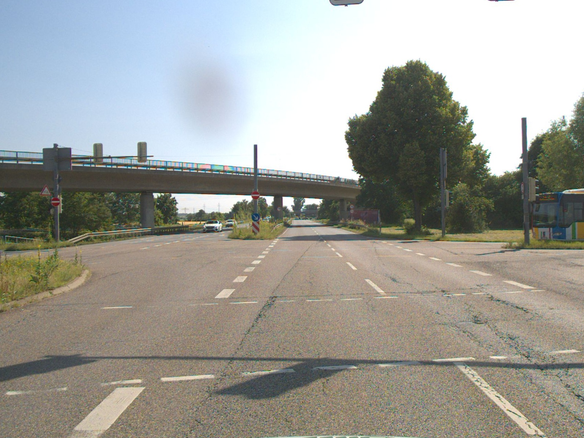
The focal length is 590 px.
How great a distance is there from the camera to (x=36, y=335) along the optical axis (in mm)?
7985

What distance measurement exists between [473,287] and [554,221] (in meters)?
22.7

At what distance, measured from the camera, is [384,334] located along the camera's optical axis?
7779mm

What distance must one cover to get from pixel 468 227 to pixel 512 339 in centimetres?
5781

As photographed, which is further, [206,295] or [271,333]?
[206,295]

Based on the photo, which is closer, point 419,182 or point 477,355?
point 477,355

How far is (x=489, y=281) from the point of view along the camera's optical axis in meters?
14.1

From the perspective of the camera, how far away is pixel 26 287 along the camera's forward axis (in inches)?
440

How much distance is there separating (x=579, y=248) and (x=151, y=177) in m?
51.8

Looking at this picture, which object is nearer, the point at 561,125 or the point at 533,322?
the point at 533,322

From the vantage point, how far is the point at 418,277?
50.1 ft

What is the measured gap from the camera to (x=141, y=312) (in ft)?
31.9

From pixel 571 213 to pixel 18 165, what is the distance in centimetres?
4603

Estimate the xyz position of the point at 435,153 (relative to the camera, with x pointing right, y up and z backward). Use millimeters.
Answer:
(12207, 5299, -49909)

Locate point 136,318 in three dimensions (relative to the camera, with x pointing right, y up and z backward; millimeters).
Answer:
(-2373, -1450, -9214)

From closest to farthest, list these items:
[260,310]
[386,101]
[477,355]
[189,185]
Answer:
1. [477,355]
2. [260,310]
3. [386,101]
4. [189,185]

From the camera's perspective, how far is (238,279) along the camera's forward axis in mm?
14901

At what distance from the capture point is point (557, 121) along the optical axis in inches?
1903

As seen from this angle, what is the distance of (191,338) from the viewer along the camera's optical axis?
759cm

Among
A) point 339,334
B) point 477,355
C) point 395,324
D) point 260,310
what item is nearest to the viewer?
point 477,355

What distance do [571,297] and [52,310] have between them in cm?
941

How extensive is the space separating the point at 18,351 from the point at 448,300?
7.36m

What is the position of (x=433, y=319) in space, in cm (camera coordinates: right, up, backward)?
(218, -146, -905)
